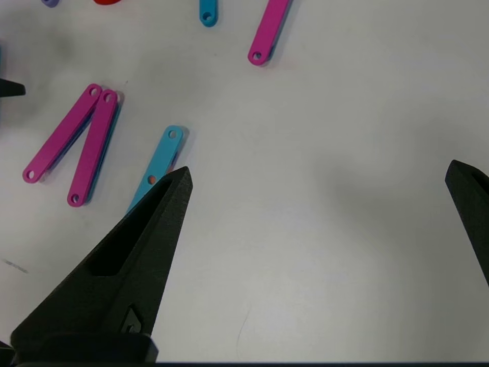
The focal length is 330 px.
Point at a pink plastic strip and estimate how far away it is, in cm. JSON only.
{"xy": [70, 125], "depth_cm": 35.6}
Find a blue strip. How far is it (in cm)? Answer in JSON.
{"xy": [163, 161], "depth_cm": 33.1}
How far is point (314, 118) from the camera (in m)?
0.33
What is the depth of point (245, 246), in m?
0.32
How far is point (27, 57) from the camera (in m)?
0.39
